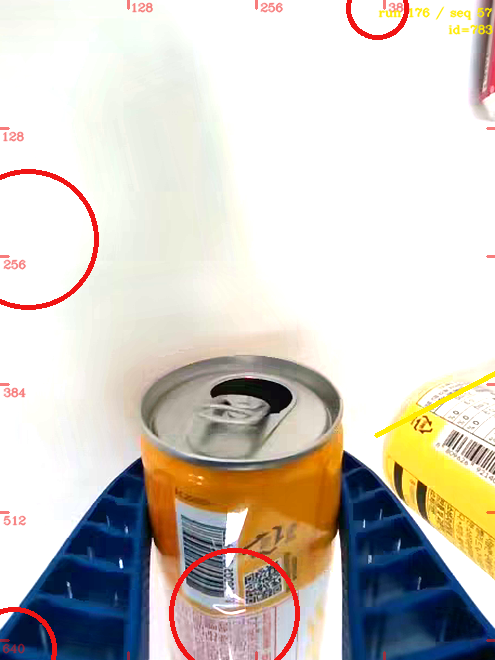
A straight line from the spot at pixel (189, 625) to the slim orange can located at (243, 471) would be 5 cm long.
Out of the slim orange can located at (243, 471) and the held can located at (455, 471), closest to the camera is the slim orange can.
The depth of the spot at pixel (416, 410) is 18 cm.
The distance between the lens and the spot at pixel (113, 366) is 13 cm.
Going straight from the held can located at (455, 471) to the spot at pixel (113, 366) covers 13 cm.
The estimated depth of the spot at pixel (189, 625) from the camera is 11 cm.
